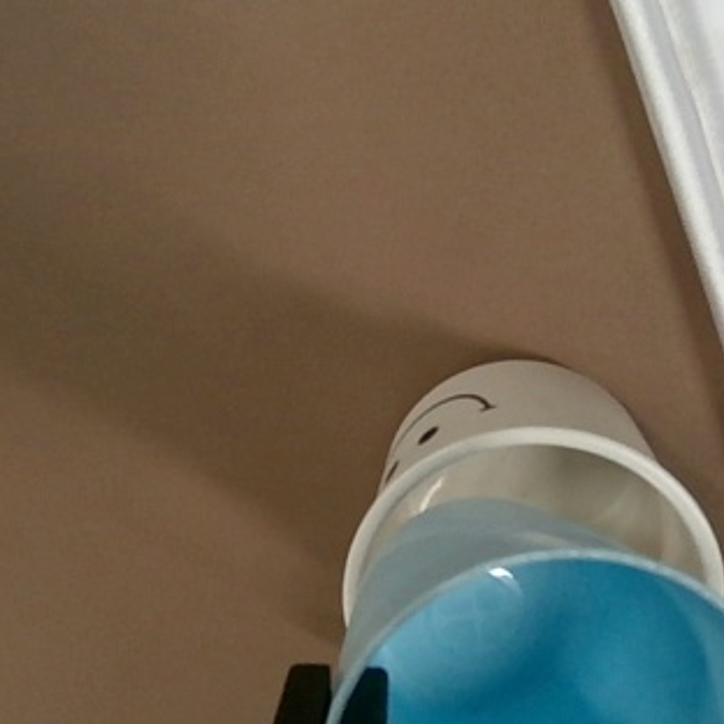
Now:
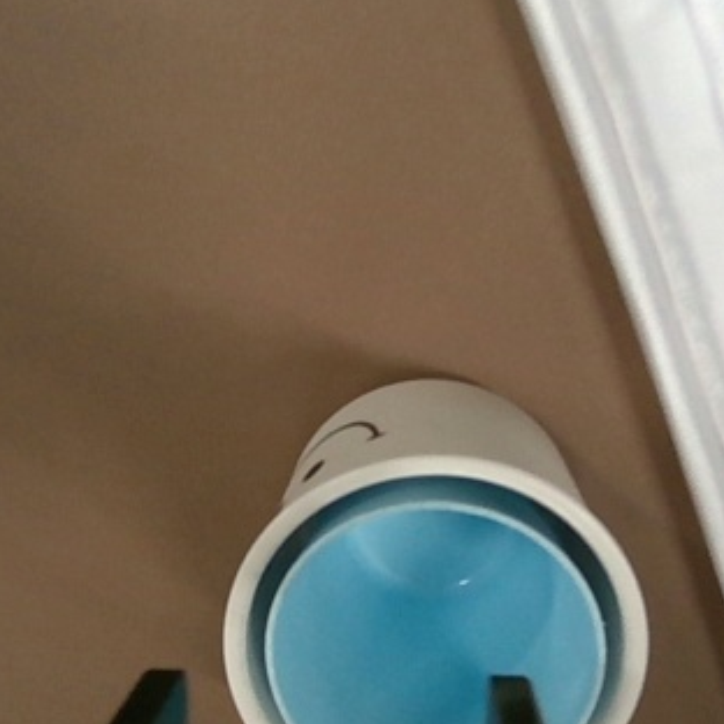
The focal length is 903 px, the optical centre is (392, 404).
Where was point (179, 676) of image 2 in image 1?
on the gripper
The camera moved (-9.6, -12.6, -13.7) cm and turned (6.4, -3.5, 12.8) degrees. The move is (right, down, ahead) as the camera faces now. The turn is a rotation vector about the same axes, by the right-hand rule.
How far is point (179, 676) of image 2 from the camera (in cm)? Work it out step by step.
Same point in image 1: it moves with the camera, so can't triangulate
Depth by eye ≈ 16.0 cm
